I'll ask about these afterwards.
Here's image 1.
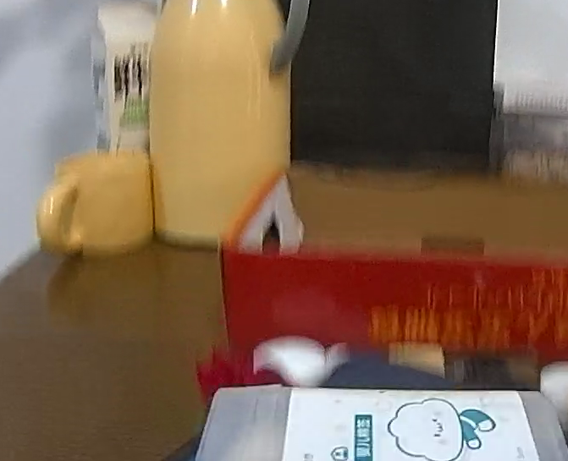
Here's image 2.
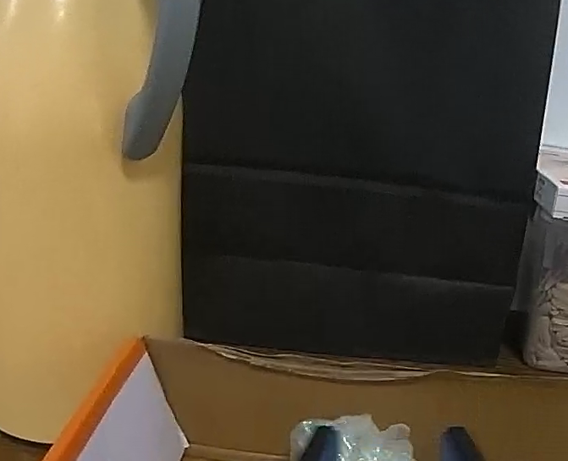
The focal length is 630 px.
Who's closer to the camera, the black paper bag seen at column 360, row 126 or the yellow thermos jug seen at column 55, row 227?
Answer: yellow thermos jug
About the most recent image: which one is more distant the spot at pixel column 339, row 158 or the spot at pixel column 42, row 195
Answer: spot at pixel column 339, row 158
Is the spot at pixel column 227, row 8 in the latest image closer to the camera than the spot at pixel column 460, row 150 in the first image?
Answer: yes
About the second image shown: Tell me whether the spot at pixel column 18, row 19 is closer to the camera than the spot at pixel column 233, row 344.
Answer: yes
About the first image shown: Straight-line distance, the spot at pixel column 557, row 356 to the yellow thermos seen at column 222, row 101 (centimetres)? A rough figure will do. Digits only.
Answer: 36
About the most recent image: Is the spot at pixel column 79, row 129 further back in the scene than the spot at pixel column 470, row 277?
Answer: no
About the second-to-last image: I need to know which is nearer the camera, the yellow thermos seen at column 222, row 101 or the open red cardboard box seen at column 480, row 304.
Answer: open red cardboard box
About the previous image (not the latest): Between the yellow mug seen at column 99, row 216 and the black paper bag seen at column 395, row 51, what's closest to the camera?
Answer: yellow mug
